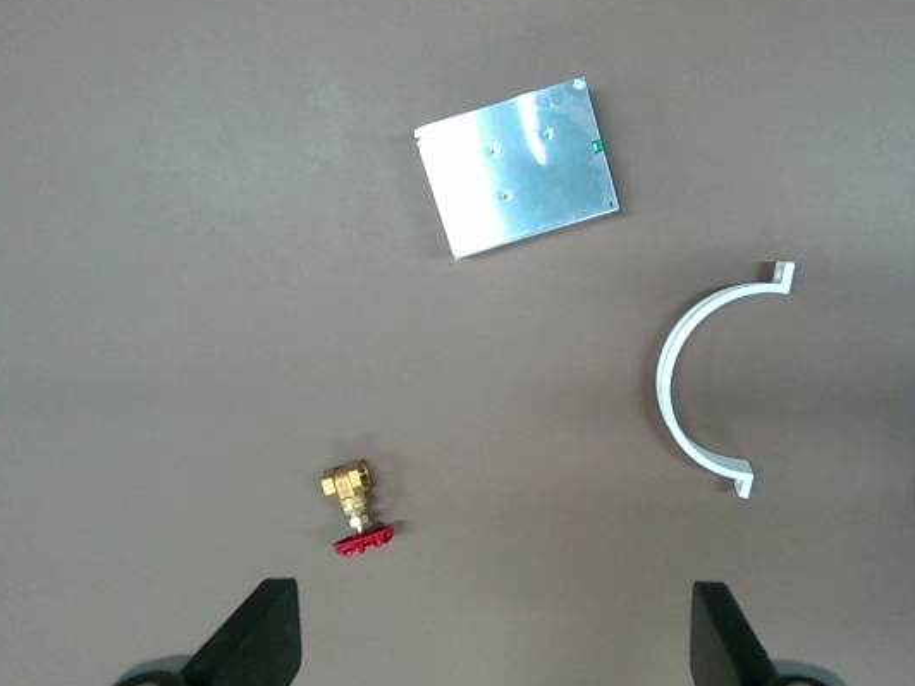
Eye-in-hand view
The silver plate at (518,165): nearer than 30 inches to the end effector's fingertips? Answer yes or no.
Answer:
yes
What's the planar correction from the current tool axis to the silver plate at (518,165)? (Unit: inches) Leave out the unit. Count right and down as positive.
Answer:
(-0.2, -7.1)
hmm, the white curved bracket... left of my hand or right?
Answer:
right
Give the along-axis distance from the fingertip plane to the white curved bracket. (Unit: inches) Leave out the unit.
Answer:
15.4
